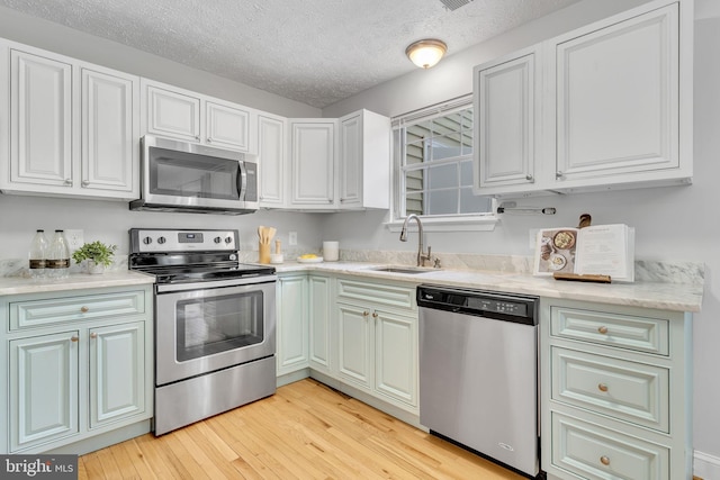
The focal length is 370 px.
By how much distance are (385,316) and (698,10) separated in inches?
89.1

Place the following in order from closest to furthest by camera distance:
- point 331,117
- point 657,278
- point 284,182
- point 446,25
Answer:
point 657,278 → point 446,25 → point 284,182 → point 331,117

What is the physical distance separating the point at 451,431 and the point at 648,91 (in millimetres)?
1922

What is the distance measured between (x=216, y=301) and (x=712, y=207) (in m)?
2.76

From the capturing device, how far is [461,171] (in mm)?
2895

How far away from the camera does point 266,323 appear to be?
8.79 ft

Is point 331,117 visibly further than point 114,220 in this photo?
Yes

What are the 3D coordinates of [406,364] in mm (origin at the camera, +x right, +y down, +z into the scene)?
(285, 762, 2246)

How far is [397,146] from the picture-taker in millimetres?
3336

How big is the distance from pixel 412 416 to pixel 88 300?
195cm

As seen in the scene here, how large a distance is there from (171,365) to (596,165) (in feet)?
8.49

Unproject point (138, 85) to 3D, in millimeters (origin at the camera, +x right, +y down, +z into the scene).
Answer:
(-1450, -1011, 2414)

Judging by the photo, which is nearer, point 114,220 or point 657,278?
point 657,278

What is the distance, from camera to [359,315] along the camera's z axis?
101 inches

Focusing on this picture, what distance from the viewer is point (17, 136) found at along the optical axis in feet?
6.57

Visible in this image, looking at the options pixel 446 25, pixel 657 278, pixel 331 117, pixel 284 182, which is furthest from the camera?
pixel 331 117

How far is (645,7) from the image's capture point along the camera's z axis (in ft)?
5.50

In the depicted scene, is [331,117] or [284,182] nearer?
[284,182]

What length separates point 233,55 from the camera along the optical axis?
2838mm

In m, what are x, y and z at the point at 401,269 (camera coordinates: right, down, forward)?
(0.33, 0.23, 2.95)

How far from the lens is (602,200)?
2.07 m

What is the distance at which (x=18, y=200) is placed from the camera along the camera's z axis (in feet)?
7.39

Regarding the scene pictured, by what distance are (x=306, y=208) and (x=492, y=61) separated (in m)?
1.87
